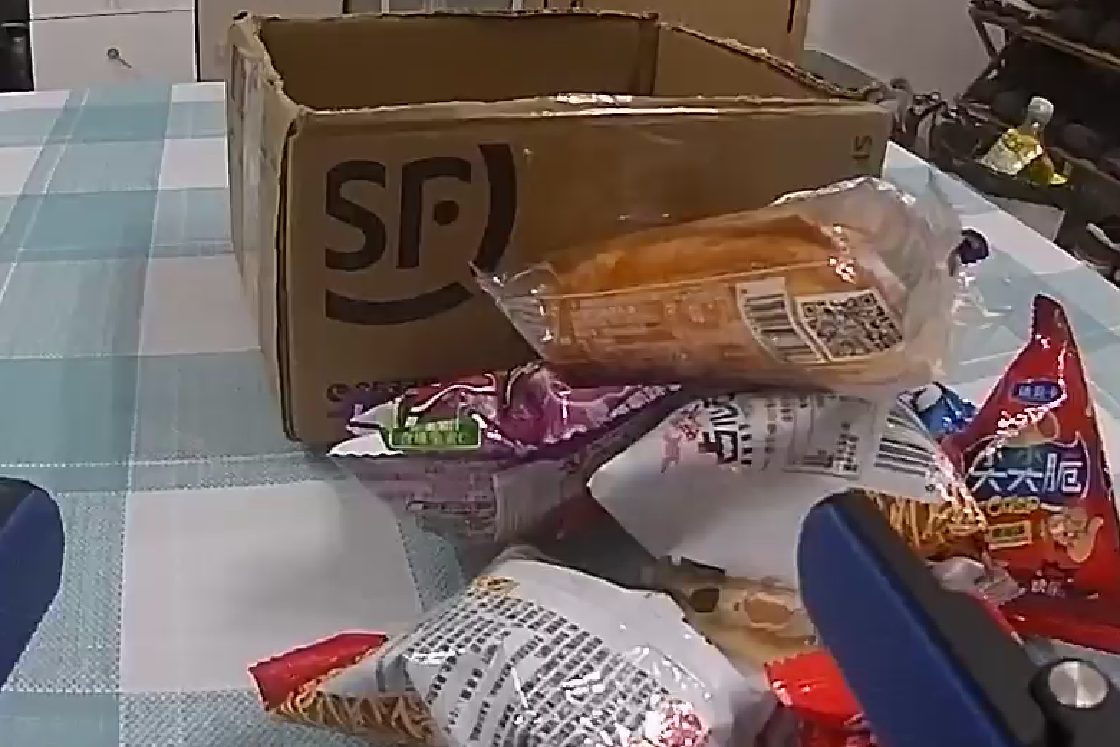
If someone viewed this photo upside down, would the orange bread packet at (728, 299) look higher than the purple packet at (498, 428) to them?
No.

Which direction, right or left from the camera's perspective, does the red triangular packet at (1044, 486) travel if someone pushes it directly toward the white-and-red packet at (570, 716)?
Left.

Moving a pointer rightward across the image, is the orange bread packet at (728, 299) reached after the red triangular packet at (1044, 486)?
No.

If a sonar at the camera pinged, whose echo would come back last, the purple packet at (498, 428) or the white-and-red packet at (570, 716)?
The purple packet.

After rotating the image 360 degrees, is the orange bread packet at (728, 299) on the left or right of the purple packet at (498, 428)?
Right.

